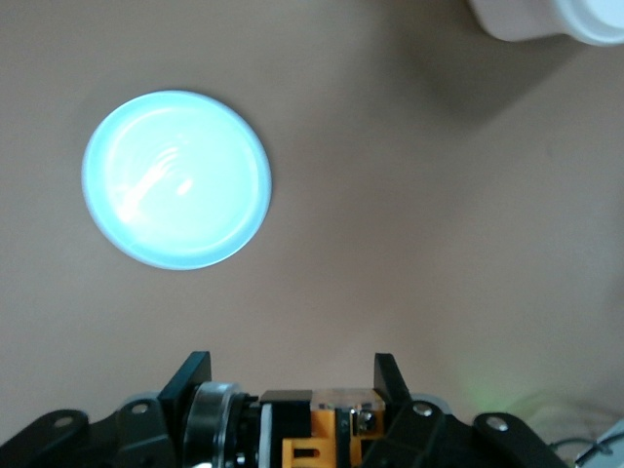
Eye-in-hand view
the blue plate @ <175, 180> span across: 188 millimeters
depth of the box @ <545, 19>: 322 millimeters
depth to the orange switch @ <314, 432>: 125 millimeters
